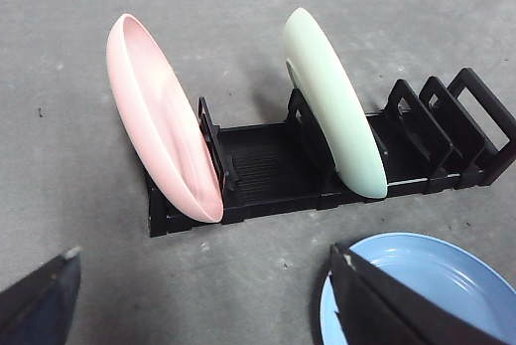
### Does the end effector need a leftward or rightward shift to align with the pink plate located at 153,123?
I'd say left.

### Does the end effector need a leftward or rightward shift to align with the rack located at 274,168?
I'd say right.

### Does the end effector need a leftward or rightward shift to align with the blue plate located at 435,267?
I'd say right.

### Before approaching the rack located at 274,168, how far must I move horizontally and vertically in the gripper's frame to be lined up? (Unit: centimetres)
The gripper should go 7.5 centimetres right and 12.2 centimetres down.

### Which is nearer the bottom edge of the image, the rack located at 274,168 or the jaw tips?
The jaw tips are nearer the bottom of the image than the rack located at 274,168.

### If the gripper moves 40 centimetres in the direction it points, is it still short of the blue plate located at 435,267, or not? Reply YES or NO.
NO.

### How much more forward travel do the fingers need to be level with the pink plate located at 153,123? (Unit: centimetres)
It's 18.8 centimetres.

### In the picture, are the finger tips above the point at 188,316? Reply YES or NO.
YES.

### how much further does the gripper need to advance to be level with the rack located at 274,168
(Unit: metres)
Approximately 0.357 metres.

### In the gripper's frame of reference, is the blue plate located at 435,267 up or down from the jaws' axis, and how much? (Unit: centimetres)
It's 18.7 centimetres down in the gripper's frame.

